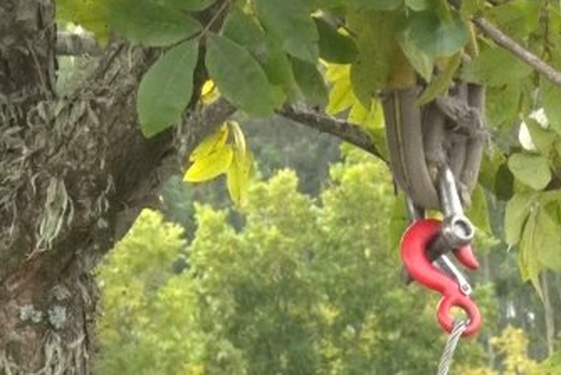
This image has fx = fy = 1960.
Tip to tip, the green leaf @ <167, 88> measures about 0.10 meters.
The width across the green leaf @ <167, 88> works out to 0.05 meters.
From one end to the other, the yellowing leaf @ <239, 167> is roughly 0.11 meters.
